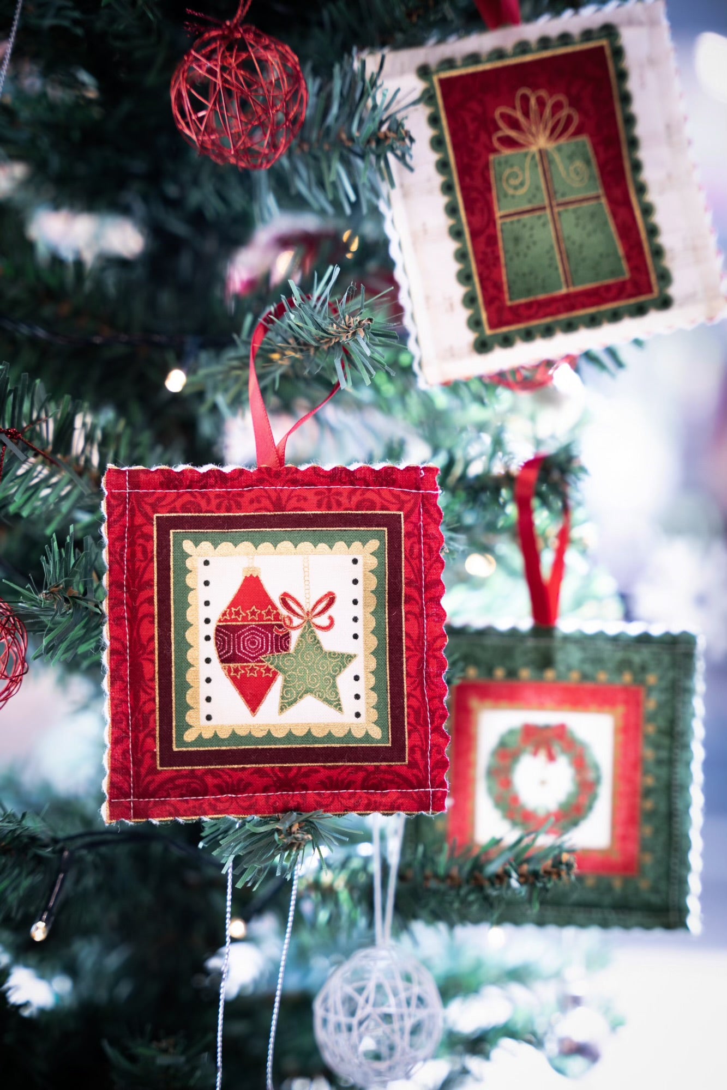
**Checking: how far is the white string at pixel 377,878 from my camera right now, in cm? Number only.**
34.8

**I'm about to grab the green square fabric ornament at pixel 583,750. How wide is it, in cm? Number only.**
9.0

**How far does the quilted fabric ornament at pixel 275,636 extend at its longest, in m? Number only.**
0.131

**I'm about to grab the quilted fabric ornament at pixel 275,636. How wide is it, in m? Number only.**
0.090

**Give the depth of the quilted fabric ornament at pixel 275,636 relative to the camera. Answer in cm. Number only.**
29.8

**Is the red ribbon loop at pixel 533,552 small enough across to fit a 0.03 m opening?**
yes

